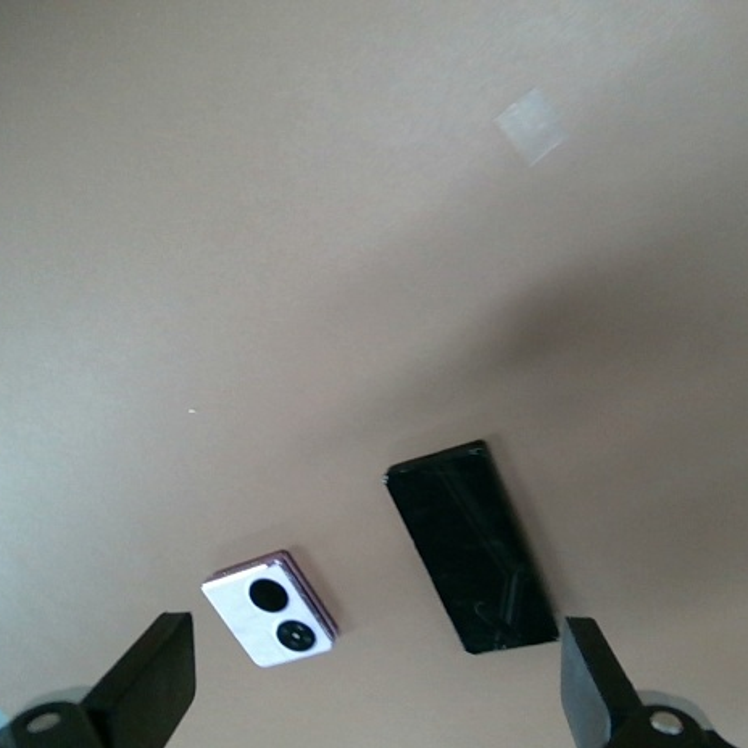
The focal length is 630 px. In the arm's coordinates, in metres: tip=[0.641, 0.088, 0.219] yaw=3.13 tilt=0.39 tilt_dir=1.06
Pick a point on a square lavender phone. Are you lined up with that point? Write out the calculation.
Square lavender phone: pixel (271, 611)
Spot straight below the gripper: (474, 340)
Error right in the image ≈ -0.144 m
Error up in the image ≈ -0.212 m
Image right, in the arm's axes = (cos(yaw), sin(yaw)) = (cos(3.13), sin(3.13)) = (-1.000, 0.012)
Image up, in the arm's axes = (-sin(yaw), cos(yaw)) = (-0.012, -1.000)
Move = error right × image right + error up × image up = -0.144 × (-1.000, 0.012) + (-0.212) × (-0.012, -1.000) = (0.147, 0.210) m
Target = tip + move = (0.641, 0.088) + (0.147, 0.210) = (0.788, 0.298) m
Length of the move = √(0.147² + 0.210²) = 0.256 m
Lined up (within 0.02 m)? 0.256 ≥ 0.02, so no
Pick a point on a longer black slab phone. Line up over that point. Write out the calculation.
Longer black slab phone: pixel (471, 548)
Spot straight below the gripper: (474, 340)
Error right in the image ≈ 0.003 m
Error up in the image ≈ -0.139 m
Image right, in the arm's axes = (cos(yaw), sin(yaw)) = (cos(3.13), sin(3.13)) = (-1.000, 0.012)
Image up, in the arm's axes = (-sin(yaw), cos(yaw)) = (-0.012, -1.000)
Move = error right × image right + error up × image up = 0.003 × (-1.000, 0.012) + (-0.139) × (-0.012, -1.000) = (-0.001, 0.139) m
Target = tip + move = (0.641, 0.088) + (-0.001, 0.139) = (0.640, 0.227) m
Length of the move = √((-0.001)² + 0.139²) = 0.139 m
Already lined up (within 0.02 m)? 0.139 ≥ 0.02, so no
